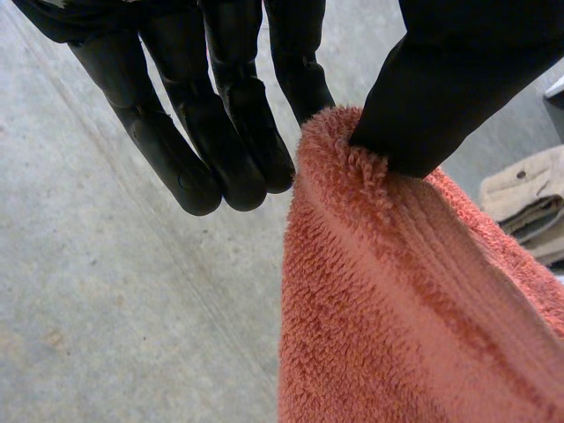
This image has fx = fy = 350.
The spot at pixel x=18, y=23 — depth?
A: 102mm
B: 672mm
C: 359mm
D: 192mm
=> B
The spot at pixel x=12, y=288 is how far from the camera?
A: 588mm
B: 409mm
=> A
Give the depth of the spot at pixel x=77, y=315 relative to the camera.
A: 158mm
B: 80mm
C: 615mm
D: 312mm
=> C
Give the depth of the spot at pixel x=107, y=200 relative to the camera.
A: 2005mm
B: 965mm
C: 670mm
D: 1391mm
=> C
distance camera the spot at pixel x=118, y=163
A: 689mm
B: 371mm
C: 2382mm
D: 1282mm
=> A
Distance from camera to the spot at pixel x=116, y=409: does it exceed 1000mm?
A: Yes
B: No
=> B
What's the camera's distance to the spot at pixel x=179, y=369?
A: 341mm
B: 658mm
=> B
